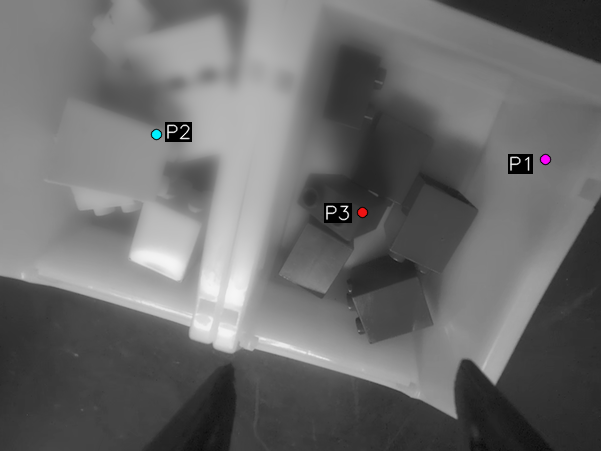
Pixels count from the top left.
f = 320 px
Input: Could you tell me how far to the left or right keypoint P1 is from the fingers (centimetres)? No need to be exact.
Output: right 9 cm
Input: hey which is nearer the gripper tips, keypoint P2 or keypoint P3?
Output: keypoint P3
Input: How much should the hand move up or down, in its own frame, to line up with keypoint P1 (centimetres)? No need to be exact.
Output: up 4 cm
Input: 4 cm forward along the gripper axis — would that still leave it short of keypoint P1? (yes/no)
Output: yes
